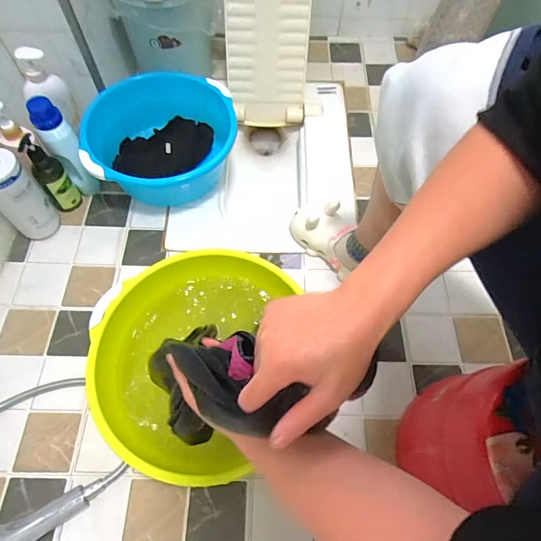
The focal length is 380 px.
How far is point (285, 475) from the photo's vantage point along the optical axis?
0.998 feet

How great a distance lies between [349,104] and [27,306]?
3.154 ft

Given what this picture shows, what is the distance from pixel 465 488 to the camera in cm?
45.7

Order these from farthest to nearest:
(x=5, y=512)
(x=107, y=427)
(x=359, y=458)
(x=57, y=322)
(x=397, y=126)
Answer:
(x=57, y=322) → (x=5, y=512) → (x=107, y=427) → (x=397, y=126) → (x=359, y=458)

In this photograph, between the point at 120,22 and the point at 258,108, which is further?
the point at 258,108

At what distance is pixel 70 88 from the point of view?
2.993ft

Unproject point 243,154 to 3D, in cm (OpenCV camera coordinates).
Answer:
(-8.0, -34.5, 114.6)

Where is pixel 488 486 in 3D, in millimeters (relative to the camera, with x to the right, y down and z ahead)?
(244, 242, 430)

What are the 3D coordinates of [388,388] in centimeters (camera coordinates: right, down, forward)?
(22.4, 22.5, 73.1)

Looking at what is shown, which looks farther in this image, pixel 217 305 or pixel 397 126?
pixel 217 305

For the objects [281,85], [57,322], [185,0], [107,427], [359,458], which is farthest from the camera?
[281,85]

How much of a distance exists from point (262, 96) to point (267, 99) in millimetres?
19

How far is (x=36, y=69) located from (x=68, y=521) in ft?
2.809

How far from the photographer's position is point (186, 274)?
0.697 meters

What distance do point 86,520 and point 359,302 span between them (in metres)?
0.598

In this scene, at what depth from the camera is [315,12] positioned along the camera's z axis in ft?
3.729

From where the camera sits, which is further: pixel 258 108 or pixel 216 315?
pixel 258 108

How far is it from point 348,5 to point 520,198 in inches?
44.51

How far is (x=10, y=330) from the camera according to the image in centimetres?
76.8

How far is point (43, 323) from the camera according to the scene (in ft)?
2.533

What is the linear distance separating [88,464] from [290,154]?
3.046ft

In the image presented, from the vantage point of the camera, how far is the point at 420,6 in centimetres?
116.4

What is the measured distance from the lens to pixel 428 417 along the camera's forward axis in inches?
23.77
